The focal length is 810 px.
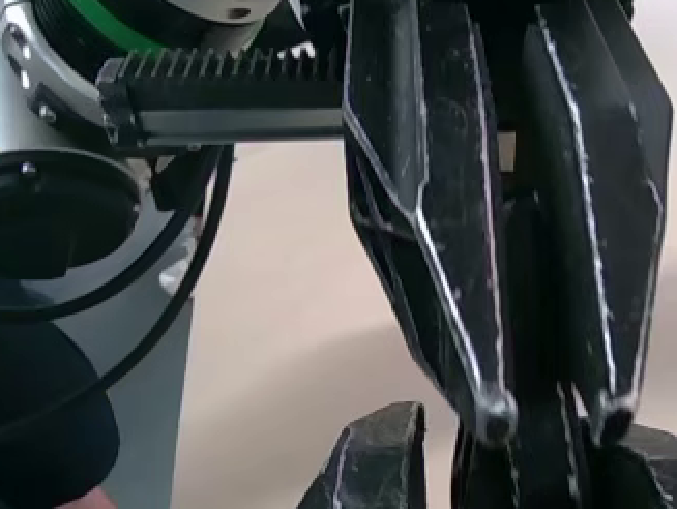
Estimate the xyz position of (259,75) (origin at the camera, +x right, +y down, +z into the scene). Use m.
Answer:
(-0.012, -0.028, 0.135)

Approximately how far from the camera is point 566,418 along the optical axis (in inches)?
3.23

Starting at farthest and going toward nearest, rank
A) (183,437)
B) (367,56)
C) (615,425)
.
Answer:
(183,437) > (367,56) > (615,425)

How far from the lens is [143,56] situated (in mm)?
141

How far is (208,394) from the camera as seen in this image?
1.364 ft

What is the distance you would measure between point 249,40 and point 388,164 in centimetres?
15.9

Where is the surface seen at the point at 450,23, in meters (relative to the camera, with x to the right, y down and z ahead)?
(0.014, -0.028, 0.102)

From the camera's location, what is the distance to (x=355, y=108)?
9.8 cm

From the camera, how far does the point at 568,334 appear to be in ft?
0.260

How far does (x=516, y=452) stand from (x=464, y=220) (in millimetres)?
24

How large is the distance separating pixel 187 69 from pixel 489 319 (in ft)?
0.274

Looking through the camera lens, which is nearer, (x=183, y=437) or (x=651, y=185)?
(x=651, y=185)

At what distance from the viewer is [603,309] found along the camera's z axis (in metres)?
0.072

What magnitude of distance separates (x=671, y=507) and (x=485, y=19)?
7.2 centimetres

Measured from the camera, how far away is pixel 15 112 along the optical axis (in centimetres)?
25.1

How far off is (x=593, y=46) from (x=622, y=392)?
0.049 meters

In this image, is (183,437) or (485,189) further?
(183,437)

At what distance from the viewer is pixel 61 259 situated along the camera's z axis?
281 millimetres

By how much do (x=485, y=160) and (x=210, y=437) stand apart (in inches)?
12.99

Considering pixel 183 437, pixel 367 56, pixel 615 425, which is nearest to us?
pixel 615 425

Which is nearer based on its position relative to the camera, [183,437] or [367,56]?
[367,56]

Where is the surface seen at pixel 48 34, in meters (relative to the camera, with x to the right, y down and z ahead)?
(-0.076, -0.058, 0.236)

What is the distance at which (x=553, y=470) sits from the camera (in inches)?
3.13
